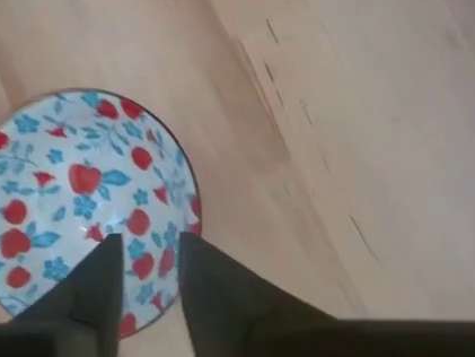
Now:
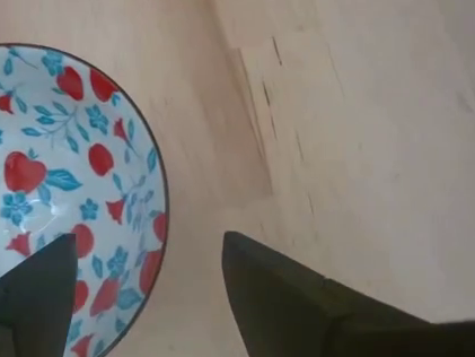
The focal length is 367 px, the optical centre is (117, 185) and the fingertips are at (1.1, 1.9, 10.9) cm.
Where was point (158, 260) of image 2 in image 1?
[198, 231]
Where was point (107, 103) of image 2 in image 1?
[137, 119]
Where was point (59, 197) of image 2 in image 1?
[115, 191]
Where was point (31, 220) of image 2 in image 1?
[98, 213]
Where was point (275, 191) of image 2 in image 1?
[291, 152]
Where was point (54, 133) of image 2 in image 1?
[101, 144]
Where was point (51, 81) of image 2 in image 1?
[91, 110]
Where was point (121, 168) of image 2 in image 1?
[158, 163]
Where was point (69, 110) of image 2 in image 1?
[109, 126]
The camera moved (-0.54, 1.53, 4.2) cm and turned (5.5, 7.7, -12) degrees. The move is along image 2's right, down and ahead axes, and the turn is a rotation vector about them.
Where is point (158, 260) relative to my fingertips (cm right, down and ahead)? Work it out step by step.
In image 1: (198, 231)
Lens distortion: small
With the camera's turn undone = (198, 231) rotated by (-5.5, -7.7, 12) degrees = (134, 277)
Shift in x = 134 − 158 = -24 px
Pixels from centre = 134 − 117 = 17 px
Depth = (focal length × move right − pixels from centre × move ahead) / shift = (367 × (-0.54) − 17 × 4.2) / (-24) = (-198.18 − 71.4) / (-24) = -269.58 / (-24) = 11.2 cm
Right of the camera = (x − centre x) × depth / focal length = (158 − 117) × 11.2 / 367 = 1.3 cm
Down from the camera = (y − centre y) × depth / focal length = (260 − 185) × 11.2 / 367 = 2.3 cm
From the fingertips = (right, down, depth) − fingertips = (1.3, 2.3, 11.2) − (1.1, 1.9, 10.9) = (0.2, 0.4, 0.3) cm
If I closed now, would that point be between the fingertips? yes
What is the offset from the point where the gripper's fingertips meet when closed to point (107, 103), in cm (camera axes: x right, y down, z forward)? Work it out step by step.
In image 1: (137, 119)
Lens distortion: small
With the camera's turn undone = (137, 119) rotated by (-5.5, -7.7, 12) degrees = (97, 155)
Shift in y = 155 − 103 = 52 px
Pixels from centre = 155 − 185 = -30 px
Depth = (focal length × move down − pixels from centre × move ahead) / shift = (367 × 1.53 − (-30) × 4.2) / 52 = (561.51 − (-126)) / 52 = 687.51 / 52 = 13.2 cm
Right of the camera = (x − centre x) × depth / focal length = (107 − 117) × 13.2 / 367 = -0.4 cm
Down from the camera = (y − centre y) × depth / focal length = (103 − 185) × 13.2 / 367 = -2.9 cm
From the fingertips = (right, down, depth) − fingertips = (-0.4, -2.9, 13.2) − (1.1, 1.9, 10.9) = (-1.5, -4.8, 2.3) cm
If I closed now, would that point be between the fingertips? no
